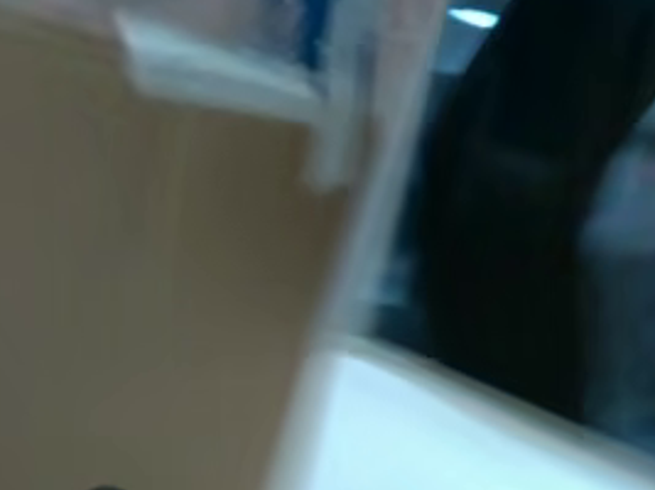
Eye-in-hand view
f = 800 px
In the comparison between the spot at pixel <87, 33> and the spot at pixel <214, 452>, the closer to the camera is the spot at pixel <87, 33>.
In camera coordinates, the spot at pixel <501, 1> has a depth of seventy-one centimetres.
Of the spot at pixel <199, 99> and the spot at pixel <344, 488>, the one sitting further away is the spot at pixel <344, 488>.
In this image, the depth of the spot at pixel <91, 52> is roughly fifty-eight centimetres.
From the look of it, the spot at pixel <467, 3> is seventy-four centimetres from the camera.
Taking depth into account, the spot at pixel <91, 52> and the spot at pixel <199, 99> are eight centimetres apart.
